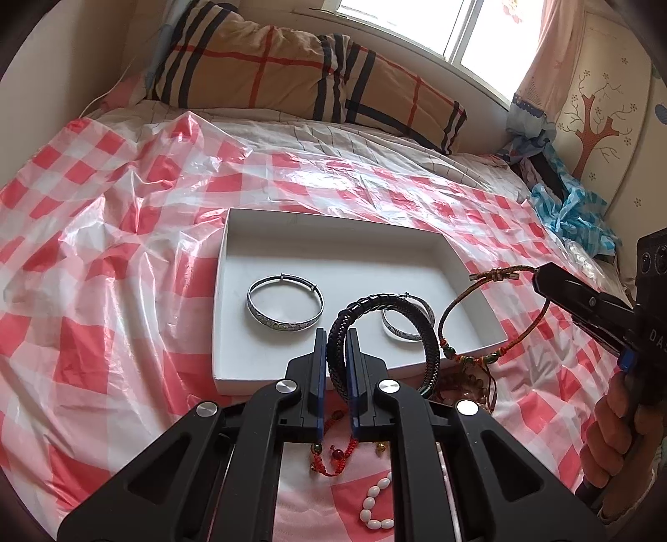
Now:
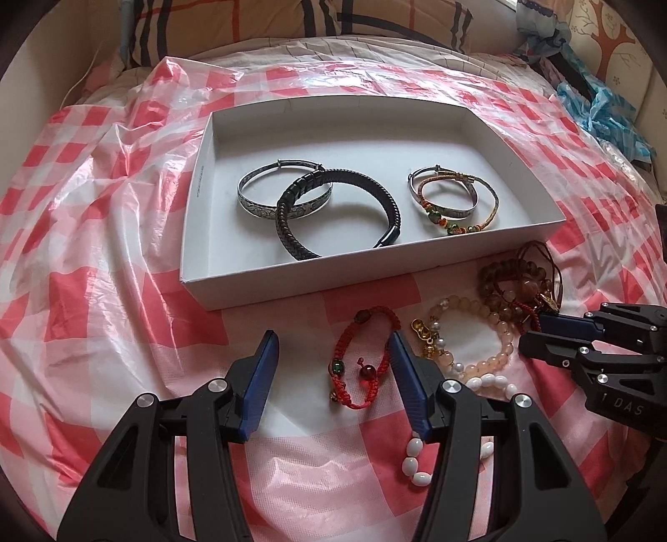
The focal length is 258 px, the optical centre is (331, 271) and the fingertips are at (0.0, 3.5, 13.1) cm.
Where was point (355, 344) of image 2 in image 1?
[330, 434]
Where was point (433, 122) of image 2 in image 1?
[409, 246]
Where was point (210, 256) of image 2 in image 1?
[221, 350]
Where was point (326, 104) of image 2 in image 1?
[325, 223]
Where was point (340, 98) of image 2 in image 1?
[337, 220]
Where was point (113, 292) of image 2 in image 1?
[130, 358]
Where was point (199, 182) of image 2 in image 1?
[219, 281]
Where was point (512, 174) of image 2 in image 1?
[467, 298]
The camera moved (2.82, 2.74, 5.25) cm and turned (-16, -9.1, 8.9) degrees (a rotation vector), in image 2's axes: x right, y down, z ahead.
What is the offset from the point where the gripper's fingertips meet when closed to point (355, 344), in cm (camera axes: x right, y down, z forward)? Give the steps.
In image 1: (330, 434)
Lens distortion: too large to triangulate
Depth by eye ≈ 12.9 cm
Right of the camera = (x - centre x) × depth / focal length = (355 - 331) × 12.9 / 258 = 1.2 cm
Down from the camera = (y - centre y) × depth / focal length = (344 - 271) × 12.9 / 258 = 3.7 cm
Offset = (right, down, depth) - fingertips = (1.2, 3.7, 12.9) - (0.0, 3.5, 13.1) = (1.2, 0.2, -0.2) cm
Would the fingertips close on that exact spot? yes
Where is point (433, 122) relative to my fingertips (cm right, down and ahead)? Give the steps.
In image 1: (409, 246)
Lens distortion: too large to triangulate
Depth by eye ≈ 24.7 cm
Right of the camera ≈ 11.9 cm
Down from the camera ≈ -17.4 cm
Offset = (right, down, depth) - fingertips = (11.9, -17.4, 24.7) - (0.0, 3.5, 13.1) = (11.9, -20.9, 11.6) cm
Would the fingertips close on that exact spot? no
